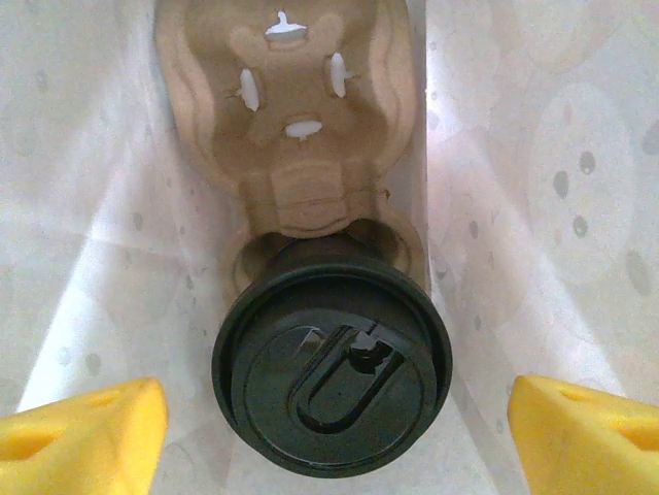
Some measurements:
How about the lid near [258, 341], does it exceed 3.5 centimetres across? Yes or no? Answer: yes
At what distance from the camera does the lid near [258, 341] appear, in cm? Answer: 12.5 centimetres
